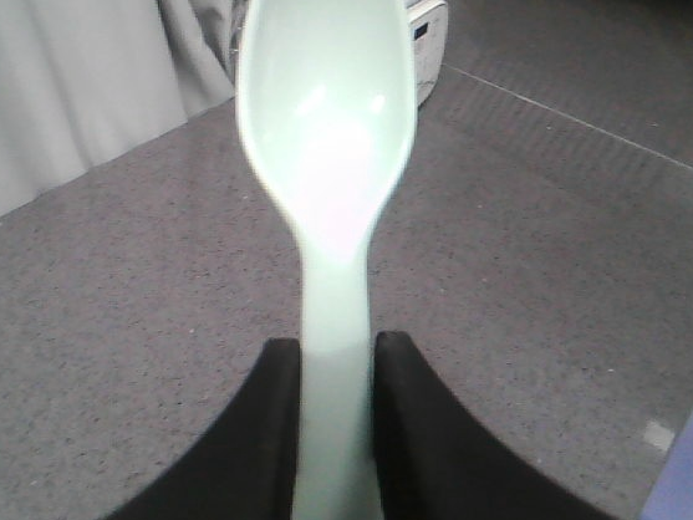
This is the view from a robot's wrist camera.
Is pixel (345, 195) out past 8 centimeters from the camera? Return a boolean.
True

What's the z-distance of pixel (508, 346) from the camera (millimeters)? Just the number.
569

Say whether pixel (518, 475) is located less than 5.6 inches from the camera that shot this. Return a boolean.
True

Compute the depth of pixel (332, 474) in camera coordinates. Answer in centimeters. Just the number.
10.7

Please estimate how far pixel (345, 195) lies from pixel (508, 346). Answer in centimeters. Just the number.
46.5

